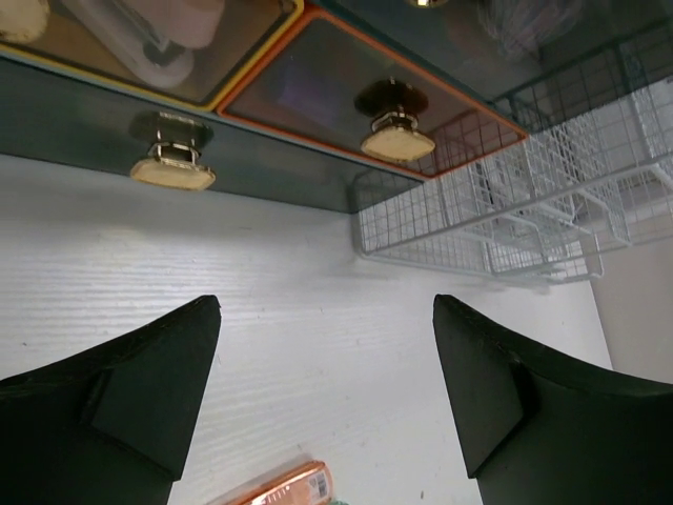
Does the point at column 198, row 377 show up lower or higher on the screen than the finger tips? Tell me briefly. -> The point at column 198, row 377 is lower in the image.
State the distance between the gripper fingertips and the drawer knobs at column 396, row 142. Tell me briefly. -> That's about 0.097 m.
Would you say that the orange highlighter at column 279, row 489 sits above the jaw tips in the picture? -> No.
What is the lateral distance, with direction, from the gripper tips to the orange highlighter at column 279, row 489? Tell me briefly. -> 0.029 m left.
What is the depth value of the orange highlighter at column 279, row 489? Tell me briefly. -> Depth: 0.235 m.
